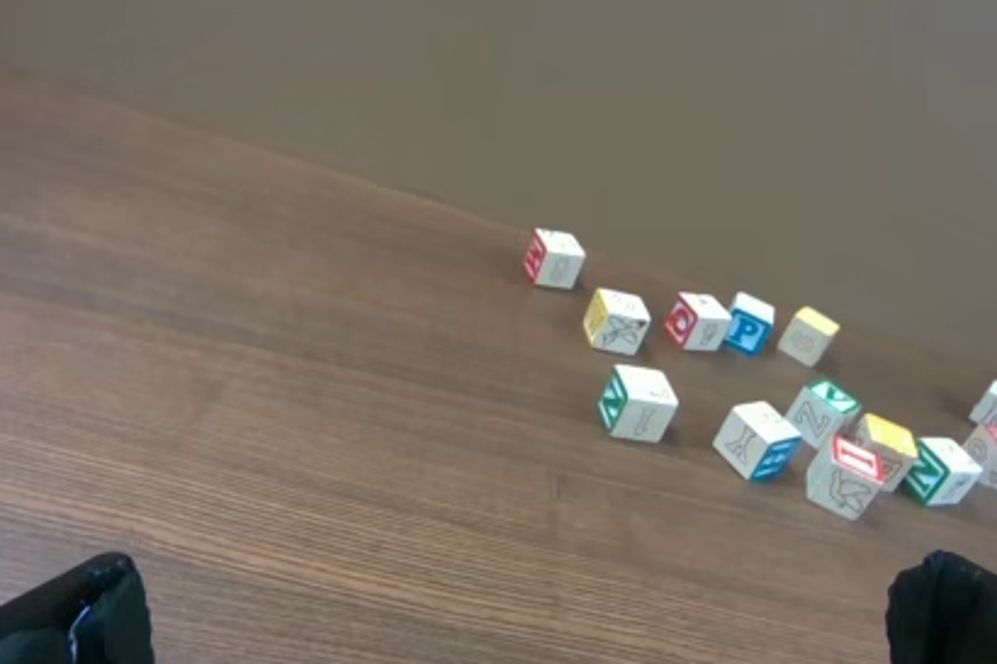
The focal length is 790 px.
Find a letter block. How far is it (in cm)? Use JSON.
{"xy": [757, 441], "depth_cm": 42.9}
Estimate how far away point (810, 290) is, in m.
0.66
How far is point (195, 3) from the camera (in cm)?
54.8
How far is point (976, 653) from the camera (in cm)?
8.3
